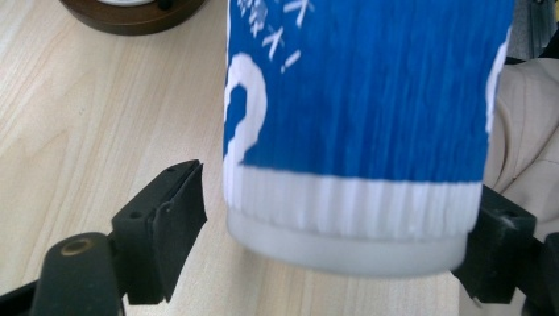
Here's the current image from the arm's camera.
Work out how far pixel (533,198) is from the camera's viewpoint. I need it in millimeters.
248
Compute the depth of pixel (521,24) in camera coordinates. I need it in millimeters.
1042
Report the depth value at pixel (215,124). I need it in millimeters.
172
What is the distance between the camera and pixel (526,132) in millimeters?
262
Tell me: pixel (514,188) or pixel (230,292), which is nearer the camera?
pixel (230,292)
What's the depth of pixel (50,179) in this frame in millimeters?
158
